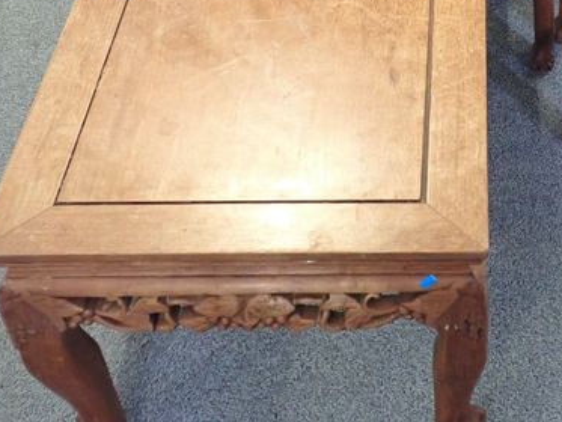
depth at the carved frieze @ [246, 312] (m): 1.762
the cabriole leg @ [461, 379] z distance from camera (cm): 185.1
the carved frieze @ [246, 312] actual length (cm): 46.2
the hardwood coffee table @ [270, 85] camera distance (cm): 187.0
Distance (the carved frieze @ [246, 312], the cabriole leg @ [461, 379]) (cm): 26.9
